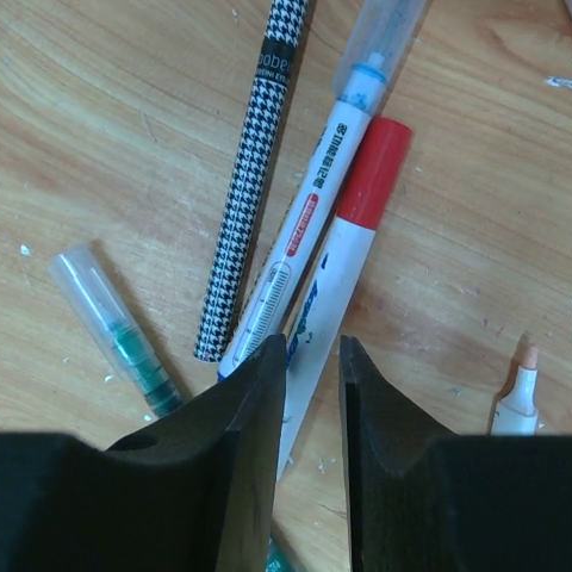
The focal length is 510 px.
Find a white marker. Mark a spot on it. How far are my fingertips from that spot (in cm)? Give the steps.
Where the fingertips would meet: pixel (311, 350), depth ≈ 14.9 cm
White marker: pixel (387, 137), depth ≈ 14.3 cm
Forward = object depth − fingertip depth = 14.3 − 14.9 = -0.6 cm
Right of the fingertips ≈ 2.1 cm
Down from the fingertips ≈ -6.0 cm
Total distance = √(forward² + right² + down²) = √((-0.6)² + 2.1² + (-6.0)²) = 6.4 cm
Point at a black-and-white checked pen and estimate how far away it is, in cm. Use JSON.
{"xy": [268, 94], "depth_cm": 14.2}
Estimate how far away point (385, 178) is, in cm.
14.5
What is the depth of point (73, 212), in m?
0.156
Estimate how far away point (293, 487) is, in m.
0.171
